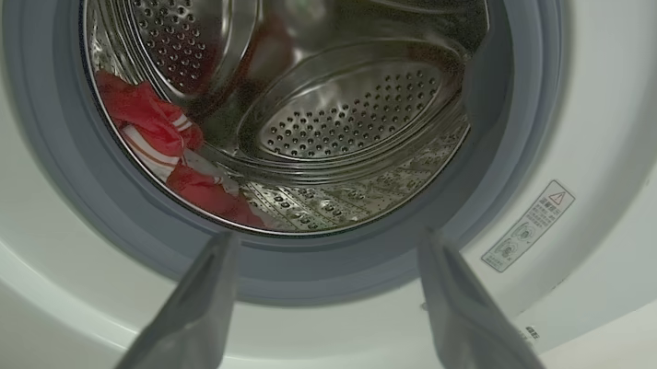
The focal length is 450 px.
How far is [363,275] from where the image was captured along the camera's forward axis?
367 millimetres

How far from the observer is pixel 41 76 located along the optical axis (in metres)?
0.290

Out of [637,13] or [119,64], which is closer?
[637,13]

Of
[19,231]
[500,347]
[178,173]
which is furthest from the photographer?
[178,173]

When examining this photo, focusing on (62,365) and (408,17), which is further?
(408,17)

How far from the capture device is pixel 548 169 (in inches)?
12.50

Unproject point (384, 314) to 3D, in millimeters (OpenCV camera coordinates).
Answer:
(49, 114, 390)

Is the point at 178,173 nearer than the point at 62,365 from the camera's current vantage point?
No

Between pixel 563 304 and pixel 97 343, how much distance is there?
1.274 feet

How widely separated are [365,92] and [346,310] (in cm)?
41.2

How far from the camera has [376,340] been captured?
403mm

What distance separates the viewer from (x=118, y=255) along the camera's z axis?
0.359 m

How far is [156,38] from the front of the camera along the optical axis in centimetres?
67.0

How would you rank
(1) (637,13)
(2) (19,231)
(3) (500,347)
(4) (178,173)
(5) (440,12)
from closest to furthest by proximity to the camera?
(3) (500,347)
(1) (637,13)
(2) (19,231)
(4) (178,173)
(5) (440,12)

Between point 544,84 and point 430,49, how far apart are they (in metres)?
0.413

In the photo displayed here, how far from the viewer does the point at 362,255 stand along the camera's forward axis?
0.385m

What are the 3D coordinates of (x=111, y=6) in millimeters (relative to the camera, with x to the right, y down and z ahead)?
(-293, -239, 629)

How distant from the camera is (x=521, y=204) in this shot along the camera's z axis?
33.2 centimetres

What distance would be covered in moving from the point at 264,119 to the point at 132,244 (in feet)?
1.349

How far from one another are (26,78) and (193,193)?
9.00 inches

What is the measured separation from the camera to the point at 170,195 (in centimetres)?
42.3

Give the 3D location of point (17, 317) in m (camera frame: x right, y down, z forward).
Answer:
(-0.254, 0.108, 0.362)

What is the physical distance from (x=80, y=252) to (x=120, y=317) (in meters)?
0.071
